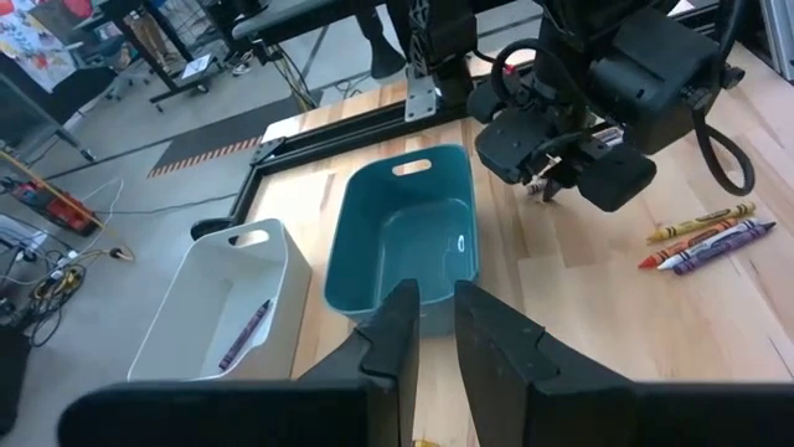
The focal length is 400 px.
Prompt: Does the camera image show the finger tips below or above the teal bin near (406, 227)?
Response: In the camera image, the finger tips are below the teal bin near (406, 227).

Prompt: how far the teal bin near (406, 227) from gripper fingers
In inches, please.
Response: 15.2 inches in a straight line.

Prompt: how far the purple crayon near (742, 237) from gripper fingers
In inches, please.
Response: 14.3 inches in a straight line.

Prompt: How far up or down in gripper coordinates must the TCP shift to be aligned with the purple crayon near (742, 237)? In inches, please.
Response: Go 2.7 inches down.

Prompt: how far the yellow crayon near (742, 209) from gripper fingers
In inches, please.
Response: 15.2 inches in a straight line.

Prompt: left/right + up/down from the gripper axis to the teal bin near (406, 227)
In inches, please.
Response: Go 0.2 inches left and 4.5 inches down.

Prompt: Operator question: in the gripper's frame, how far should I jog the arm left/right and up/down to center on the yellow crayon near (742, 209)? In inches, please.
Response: Shift 11.6 inches right and 2.0 inches down.

